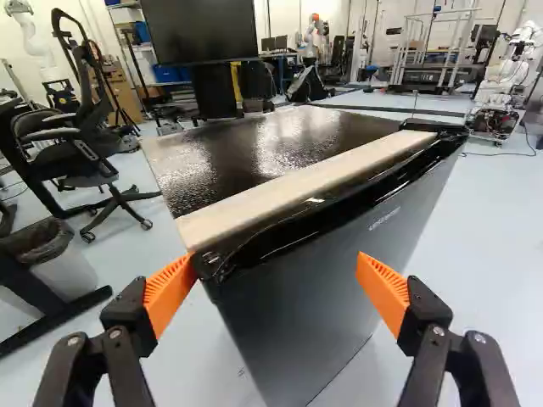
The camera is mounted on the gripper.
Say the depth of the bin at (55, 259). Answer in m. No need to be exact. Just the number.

0.86

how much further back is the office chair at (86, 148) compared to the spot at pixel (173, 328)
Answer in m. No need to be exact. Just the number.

0.24

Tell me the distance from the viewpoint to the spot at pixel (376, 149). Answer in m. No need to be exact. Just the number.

0.30

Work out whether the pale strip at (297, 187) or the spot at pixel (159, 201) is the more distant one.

spot at pixel (159, 201)

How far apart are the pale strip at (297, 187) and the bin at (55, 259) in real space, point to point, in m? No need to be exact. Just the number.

1.21

